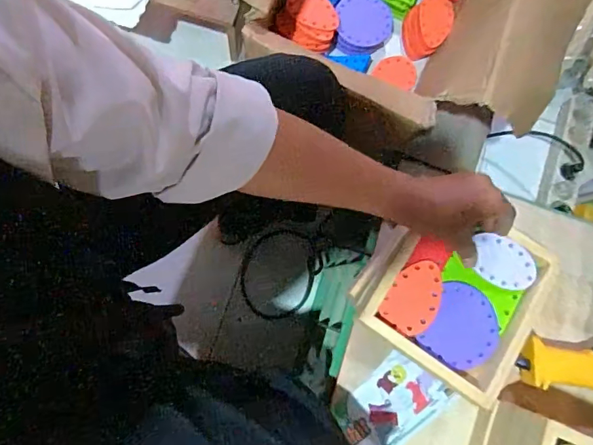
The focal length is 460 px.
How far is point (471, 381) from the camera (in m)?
0.482
